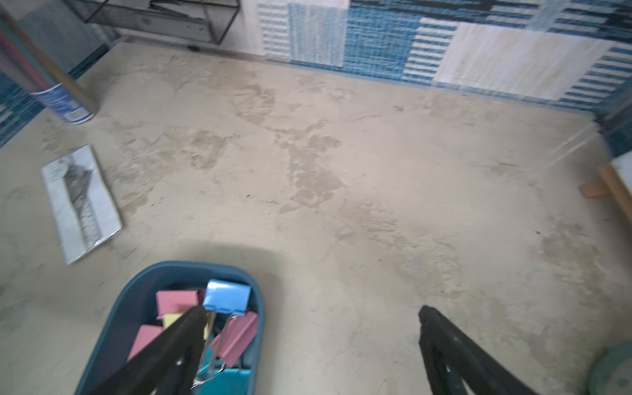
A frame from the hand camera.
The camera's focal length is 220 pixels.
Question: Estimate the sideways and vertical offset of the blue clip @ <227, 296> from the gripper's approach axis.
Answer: 10.6 cm left and 13.7 cm down

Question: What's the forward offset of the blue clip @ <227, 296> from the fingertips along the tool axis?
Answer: 12.9 cm

